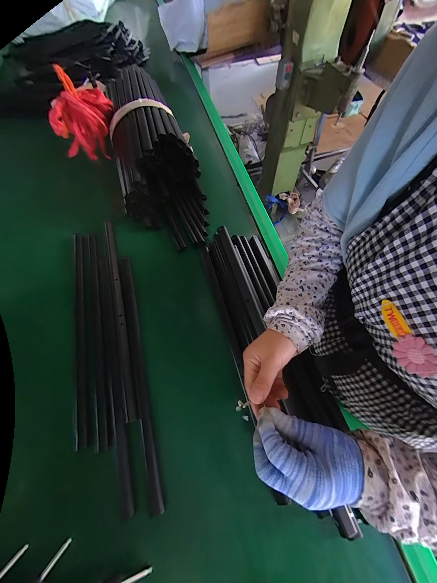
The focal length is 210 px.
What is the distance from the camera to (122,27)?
966 millimetres

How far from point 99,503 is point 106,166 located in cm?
97.5

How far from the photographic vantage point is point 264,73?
2043 millimetres

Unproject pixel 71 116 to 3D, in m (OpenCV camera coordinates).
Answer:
(-0.437, -0.518, 0.634)

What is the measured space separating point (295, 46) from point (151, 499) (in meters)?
1.342

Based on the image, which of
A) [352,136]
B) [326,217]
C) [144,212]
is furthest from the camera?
[352,136]

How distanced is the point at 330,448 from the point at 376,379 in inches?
5.66

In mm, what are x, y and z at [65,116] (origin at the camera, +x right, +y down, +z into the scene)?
(-448, -513, 625)

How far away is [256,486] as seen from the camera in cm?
37.4

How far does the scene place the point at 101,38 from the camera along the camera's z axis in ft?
3.287

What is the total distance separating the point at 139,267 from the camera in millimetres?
562

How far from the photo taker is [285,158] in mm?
1148

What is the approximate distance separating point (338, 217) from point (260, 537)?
1.678 ft

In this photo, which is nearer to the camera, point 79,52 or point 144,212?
point 144,212

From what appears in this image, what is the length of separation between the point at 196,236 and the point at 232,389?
392 mm

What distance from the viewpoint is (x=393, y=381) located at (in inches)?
11.45

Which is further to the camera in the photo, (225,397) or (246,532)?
(225,397)

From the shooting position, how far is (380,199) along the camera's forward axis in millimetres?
213

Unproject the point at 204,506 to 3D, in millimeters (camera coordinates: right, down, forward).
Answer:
(-25, 370, 367)

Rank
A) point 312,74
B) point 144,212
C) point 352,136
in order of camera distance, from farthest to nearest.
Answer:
1. point 352,136
2. point 312,74
3. point 144,212

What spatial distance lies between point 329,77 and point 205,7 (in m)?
0.489

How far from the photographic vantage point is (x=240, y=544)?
1.113ft

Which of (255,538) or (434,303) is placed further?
(255,538)
